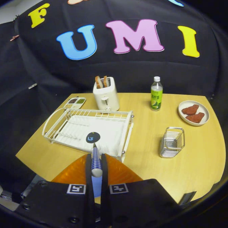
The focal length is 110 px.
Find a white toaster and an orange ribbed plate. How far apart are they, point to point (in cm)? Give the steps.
White toaster: at (106, 94), depth ≈ 57.1 cm
Orange ribbed plate: at (71, 172), depth ≈ 9.0 cm
Offset in the image plane ≈ 18.1 cm
Depth offset = 57.1 - 9.0 = 48.1 cm
Total distance = √(offset in the image plane² + depth offset²) = √(18.1² + 48.1²) = 51.4 cm
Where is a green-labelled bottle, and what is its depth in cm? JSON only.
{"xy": [156, 94], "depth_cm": 49.9}
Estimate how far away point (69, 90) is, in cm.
103.6
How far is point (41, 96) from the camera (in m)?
1.07
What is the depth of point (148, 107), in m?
0.62
